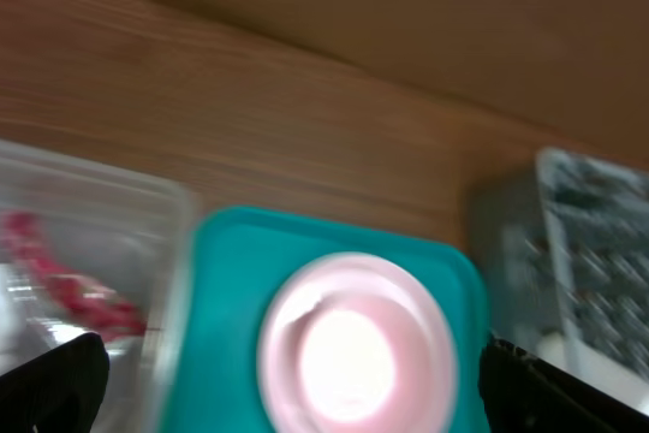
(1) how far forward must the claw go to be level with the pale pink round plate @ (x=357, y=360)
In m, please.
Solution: Close to 0.187 m.
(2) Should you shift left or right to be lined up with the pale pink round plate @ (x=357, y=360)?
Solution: Right for the pale pink round plate @ (x=357, y=360).
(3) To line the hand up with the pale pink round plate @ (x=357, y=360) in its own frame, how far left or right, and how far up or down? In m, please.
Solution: Move 0.056 m right and 0.197 m down.
